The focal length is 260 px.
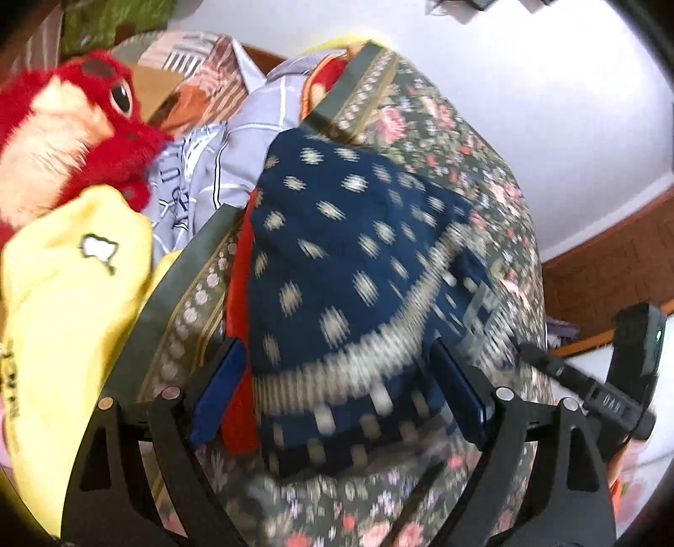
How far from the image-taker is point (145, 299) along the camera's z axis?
0.500ft

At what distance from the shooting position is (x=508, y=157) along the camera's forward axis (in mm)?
1170

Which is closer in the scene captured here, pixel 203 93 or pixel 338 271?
pixel 338 271

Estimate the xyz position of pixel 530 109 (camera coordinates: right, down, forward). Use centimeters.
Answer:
(99.9, -84.7, 85.4)

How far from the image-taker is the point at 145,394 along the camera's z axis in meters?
0.113

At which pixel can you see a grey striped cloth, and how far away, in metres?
(236, 139), 0.241 metres

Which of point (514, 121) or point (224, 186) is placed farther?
point (514, 121)

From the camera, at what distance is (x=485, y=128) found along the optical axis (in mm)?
1066

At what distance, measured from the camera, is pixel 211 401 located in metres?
0.074

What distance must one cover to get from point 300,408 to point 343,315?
45 mm

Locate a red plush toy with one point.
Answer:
(63,122)

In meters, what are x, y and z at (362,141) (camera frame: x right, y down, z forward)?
(0.030, -0.159, 0.285)

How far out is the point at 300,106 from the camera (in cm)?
26.8

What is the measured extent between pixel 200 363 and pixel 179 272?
0.072 m

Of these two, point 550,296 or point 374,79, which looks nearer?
point 374,79

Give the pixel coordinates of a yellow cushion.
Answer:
(63,328)

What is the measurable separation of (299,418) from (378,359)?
0.141ft

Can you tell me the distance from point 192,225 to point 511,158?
1634mm

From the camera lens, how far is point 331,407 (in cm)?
9.8

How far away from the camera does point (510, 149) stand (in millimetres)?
1121
